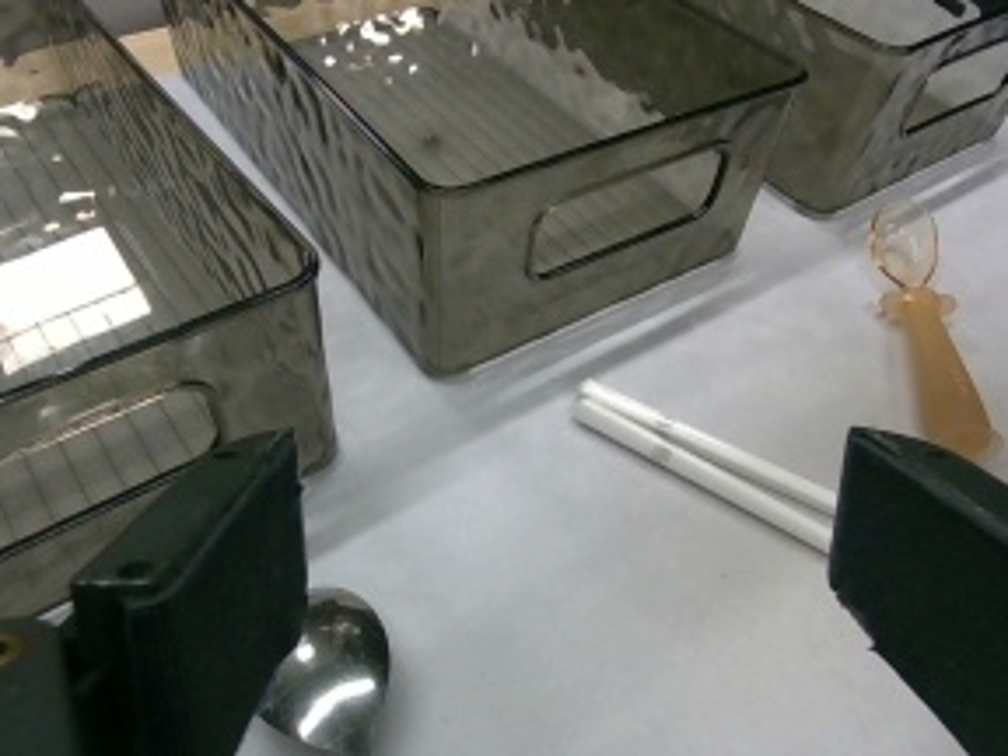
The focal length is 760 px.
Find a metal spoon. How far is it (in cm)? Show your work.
Position in the image: (327, 687)
Edge pixels: (268, 723), (376, 712)
Size in the image = √((376 − 268)² + (723 − 712)²) = 109 px
Physical size ≈ 2.5 cm
Depth = focal length × physical size ÷ size in the image = 760 × 2.5 ÷ 109 = 17.4 cm
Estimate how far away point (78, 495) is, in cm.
21.8
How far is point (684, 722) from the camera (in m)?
0.193
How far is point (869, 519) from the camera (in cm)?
8.9
